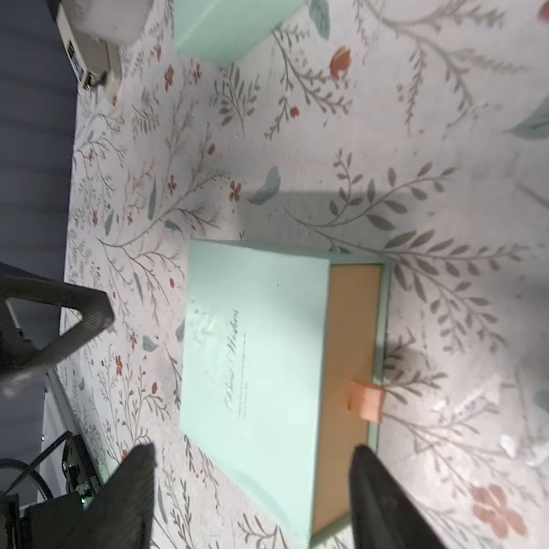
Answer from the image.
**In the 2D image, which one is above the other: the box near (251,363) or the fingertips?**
the box near (251,363)

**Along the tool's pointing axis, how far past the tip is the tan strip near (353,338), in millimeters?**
45mm

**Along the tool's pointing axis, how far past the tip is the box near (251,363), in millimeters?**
53mm

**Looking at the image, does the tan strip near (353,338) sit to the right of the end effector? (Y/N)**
Y

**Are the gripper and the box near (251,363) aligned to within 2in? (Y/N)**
Y

